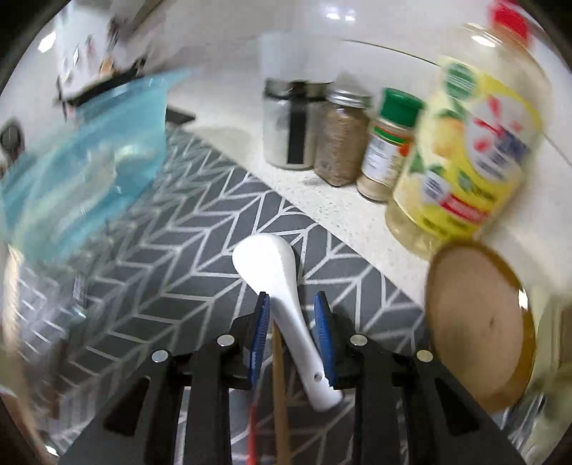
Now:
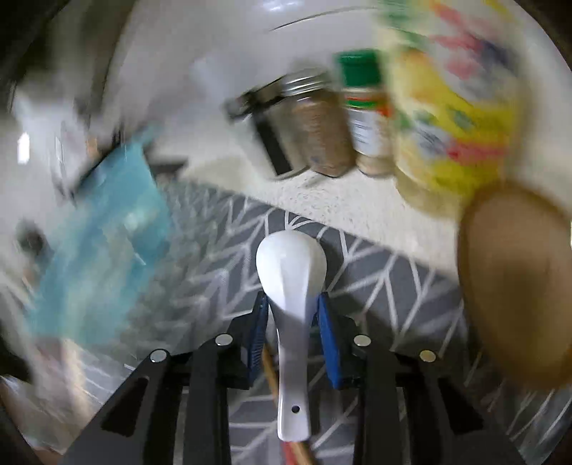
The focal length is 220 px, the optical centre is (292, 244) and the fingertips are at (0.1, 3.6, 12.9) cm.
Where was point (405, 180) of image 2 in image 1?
[395, 210]
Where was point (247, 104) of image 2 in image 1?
[290, 91]
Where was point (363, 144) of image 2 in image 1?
[371, 168]
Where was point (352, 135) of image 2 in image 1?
[365, 157]
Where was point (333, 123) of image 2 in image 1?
[356, 141]
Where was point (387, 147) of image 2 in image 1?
[392, 178]
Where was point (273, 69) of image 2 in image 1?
[327, 72]
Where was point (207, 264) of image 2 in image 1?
[189, 217]
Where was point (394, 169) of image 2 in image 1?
[389, 198]
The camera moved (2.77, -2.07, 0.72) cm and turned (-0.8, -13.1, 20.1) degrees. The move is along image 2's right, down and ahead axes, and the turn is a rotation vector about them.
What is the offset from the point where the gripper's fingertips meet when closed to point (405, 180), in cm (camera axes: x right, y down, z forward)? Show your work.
In image 1: (395, 210)
Lens distortion: too large to triangulate
Depth ≈ 13.9 cm
Right of the camera ≈ 8.2 cm
Down from the camera ≈ -4.6 cm
From the fingertips = (right, down, depth) − fingertips = (8.2, -4.6, 13.9) − (0.1, 3.6, 12.9) = (8.1, -8.2, 1.0) cm
Between the fingers? no
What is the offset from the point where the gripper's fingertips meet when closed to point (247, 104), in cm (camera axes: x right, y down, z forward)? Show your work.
In image 1: (290, 91)
Lens distortion: noticeable, but triangulation still works here
Without the rotation = (290, 91) rotated by (0.8, 13.1, -20.1) degrees = (286, 88)
Shift in x = 286 − 247 = 39 px
Pixels from centre = 286 − 292 = -6 px
Depth = (focal length × move right − pixels from centre × move ahead) ÷ shift = (220 × 2.77 − (-6) × 0.72) ÷ 39 = (609.4 − (-4.32)) ÷ 39 = 613.72 ÷ 39 = 15.7 cm
Right of the camera ≈ -3.8 cm
Down from the camera ≈ -11.8 cm
From the fingertips = (right, down, depth) − fingertips = (-3.8, -11.8, 15.7) − (0.1, 3.6, 12.9) = (-3.9, -15.4, 2.8) cm
Between the fingers? no
